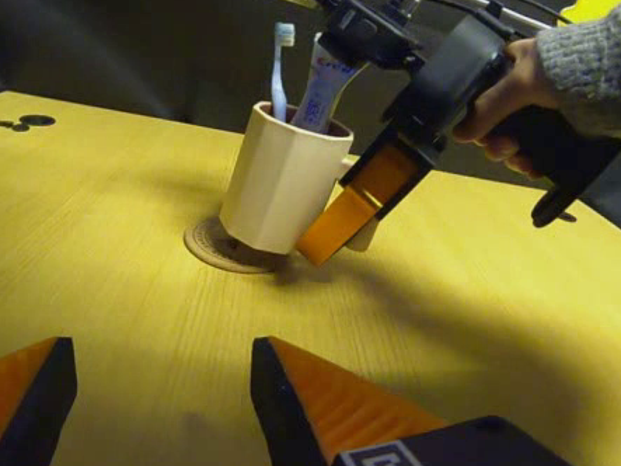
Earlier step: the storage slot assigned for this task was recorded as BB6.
1. I want to know how far the surface at (44,27) is from the camera. Report lengths in millimeters.
539 mm
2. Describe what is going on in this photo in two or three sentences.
A pale cup holding a toothbrush and a toothpaste tube is tilted over a round brown coaster on a yellow wooden surface. A hand in a grey knit sleeve holds a black gripper with orange pads against the cup. Another gripper's orange and black fingers show at the bottom of the view.
3. Of the coaster at pixel (212,249) and the surface at (303,55), which is a longer way from the camera?
the surface at (303,55)
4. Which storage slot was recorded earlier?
Slot BB6
5. distance camera the surface at (10,77)
Report lengths in millimeters.
588 mm
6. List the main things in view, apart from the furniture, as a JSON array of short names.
["cup", "toothbrush", "toothpaste tube", "round brown coaster", "black and orange gripper", "hand in a grey sleeve", "gripper fingers at the bottom edge"]
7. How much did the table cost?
The photo can't show what the table cost.
